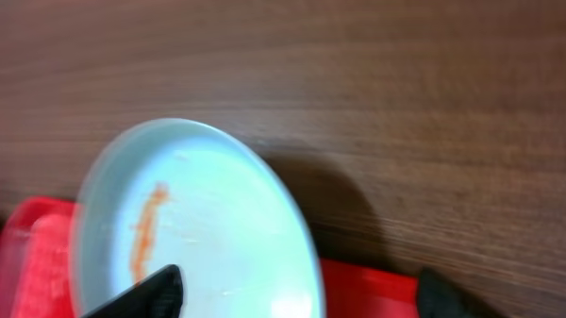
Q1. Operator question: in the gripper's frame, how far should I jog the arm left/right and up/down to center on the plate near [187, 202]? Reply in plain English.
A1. Move 0.071 m to the left and 0.028 m down.

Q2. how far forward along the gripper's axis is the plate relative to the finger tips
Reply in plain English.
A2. Looks like 0.093 m.

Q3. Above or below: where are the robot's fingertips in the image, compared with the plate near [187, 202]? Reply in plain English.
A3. In the image, the robot's fingertips are below the plate near [187, 202].

